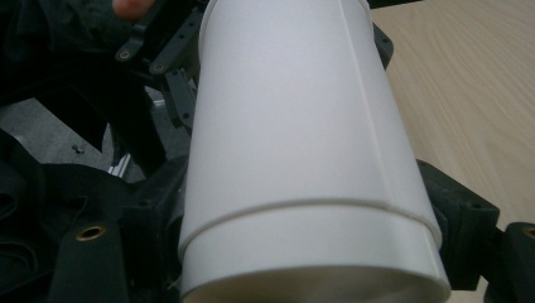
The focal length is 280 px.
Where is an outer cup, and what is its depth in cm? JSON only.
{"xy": [311, 229], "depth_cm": 5.1}
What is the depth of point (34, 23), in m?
0.29
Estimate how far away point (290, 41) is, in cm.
7.2
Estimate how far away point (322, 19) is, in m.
0.08
